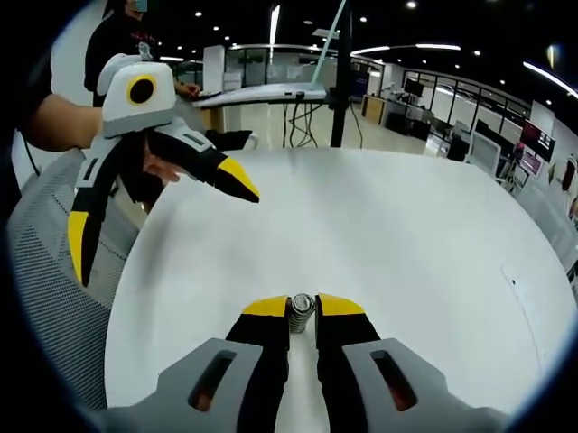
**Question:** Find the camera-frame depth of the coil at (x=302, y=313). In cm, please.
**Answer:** That's 11.2 centimeters.

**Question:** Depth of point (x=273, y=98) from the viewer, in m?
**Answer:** It's roughly 0.324 meters from the lens.

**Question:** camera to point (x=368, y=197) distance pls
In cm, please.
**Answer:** Approximately 30.7 centimeters.

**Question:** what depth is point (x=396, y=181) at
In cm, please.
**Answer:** Approximately 36.2 centimeters.

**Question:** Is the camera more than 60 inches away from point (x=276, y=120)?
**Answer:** Yes

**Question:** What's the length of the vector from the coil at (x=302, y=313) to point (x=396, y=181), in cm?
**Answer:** It comes to 35.0 centimeters.

